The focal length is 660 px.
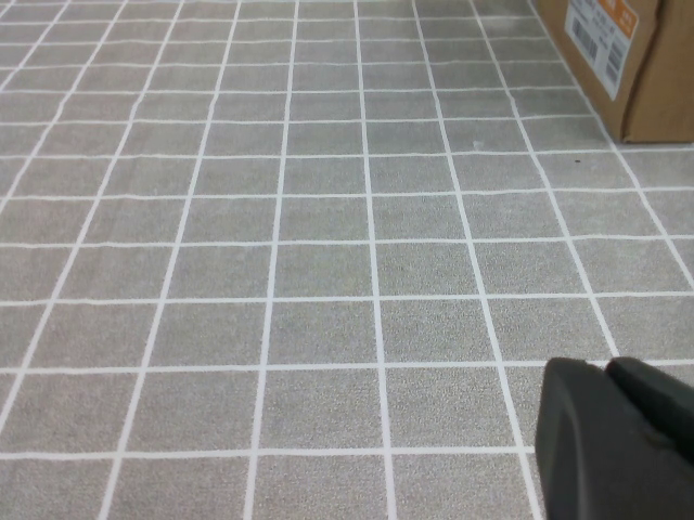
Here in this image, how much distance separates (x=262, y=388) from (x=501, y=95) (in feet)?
0.91

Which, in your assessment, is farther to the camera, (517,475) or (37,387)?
(37,387)

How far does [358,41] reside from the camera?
504 mm

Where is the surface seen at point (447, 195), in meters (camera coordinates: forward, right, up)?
(0.360, 0.057, 0.043)

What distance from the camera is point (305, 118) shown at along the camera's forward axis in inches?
16.59

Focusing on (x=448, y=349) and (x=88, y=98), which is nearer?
(x=448, y=349)

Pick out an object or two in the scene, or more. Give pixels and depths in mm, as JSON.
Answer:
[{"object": "label", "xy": [624, 54], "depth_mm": 377}]

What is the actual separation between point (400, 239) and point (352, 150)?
87mm

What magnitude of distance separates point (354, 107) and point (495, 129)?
0.300 ft

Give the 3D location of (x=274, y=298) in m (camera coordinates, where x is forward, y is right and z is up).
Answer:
(0.302, -0.032, -0.011)

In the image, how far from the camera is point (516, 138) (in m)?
0.40

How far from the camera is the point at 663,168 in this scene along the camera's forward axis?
1.234ft

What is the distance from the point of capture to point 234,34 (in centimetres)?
51.6

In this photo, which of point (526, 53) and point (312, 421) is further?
point (526, 53)

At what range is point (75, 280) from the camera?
1.026 ft

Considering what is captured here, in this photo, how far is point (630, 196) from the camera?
1.169 feet

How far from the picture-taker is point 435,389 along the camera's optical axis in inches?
10.38

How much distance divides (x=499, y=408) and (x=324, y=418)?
0.07 meters
